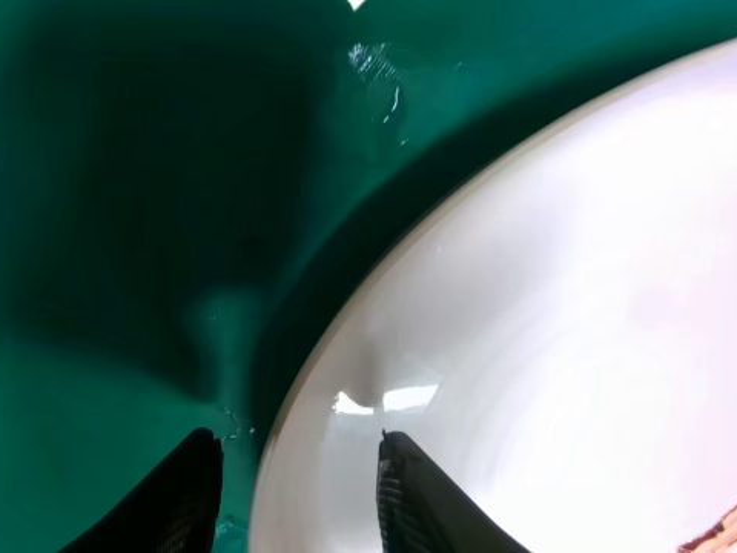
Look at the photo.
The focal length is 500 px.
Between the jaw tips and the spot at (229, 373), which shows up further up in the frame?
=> In the frame, the spot at (229, 373) appears further up.
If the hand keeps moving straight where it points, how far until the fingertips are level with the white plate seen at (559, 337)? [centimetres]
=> About 1.9 centimetres along the axis.
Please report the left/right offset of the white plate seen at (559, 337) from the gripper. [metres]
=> For the white plate seen at (559, 337): 0.056 metres right.
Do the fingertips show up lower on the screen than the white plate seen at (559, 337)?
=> Yes.
